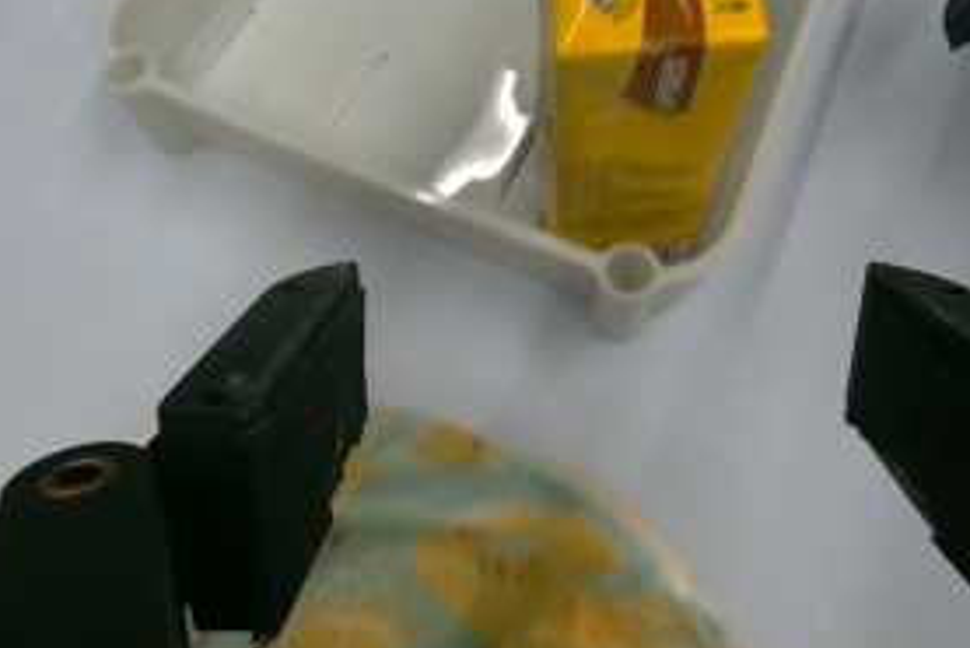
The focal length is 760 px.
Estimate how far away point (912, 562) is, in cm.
20.4
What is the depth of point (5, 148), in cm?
25.9
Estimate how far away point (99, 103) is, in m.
0.265
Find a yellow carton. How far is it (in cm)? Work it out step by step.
Location: (653, 12)
Edges: (542, 49), (760, 47)
Size in the image = √((760 − 542)² + (49 − 47)²) = 218 px
Physical size ≈ 4.2 cm
Distance = focal length × physical size ÷ size in the image = 760 × 4.2 ÷ 218 = 14.6 cm
